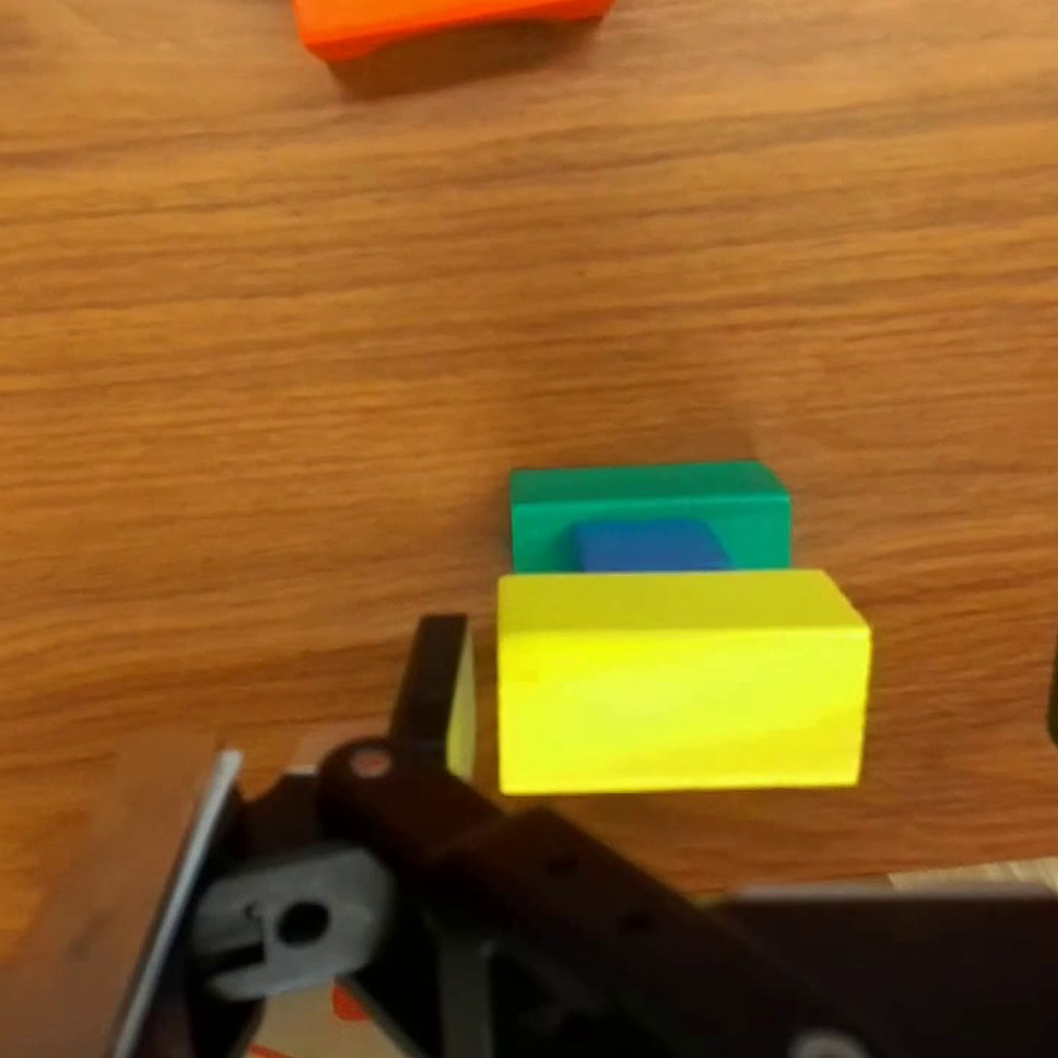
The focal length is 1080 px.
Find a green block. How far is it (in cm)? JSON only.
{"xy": [726, 494], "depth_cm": 22.7}
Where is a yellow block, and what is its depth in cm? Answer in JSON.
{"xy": [681, 673], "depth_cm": 17.4}
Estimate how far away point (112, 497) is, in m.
0.249
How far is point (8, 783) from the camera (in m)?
0.269
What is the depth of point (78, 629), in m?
0.258
